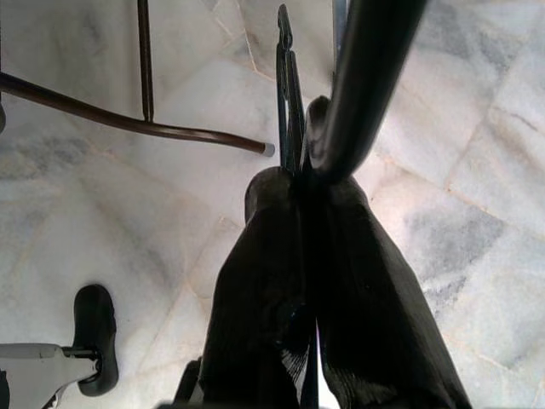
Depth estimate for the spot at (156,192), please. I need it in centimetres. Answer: 66.4 cm
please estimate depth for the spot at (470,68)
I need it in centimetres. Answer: 70.3 cm
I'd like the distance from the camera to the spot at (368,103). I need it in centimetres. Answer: 6.5 cm
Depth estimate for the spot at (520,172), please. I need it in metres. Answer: 0.675 m
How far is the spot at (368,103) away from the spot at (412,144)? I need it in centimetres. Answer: 67.4 cm
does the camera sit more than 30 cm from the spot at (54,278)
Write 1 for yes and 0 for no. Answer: 1
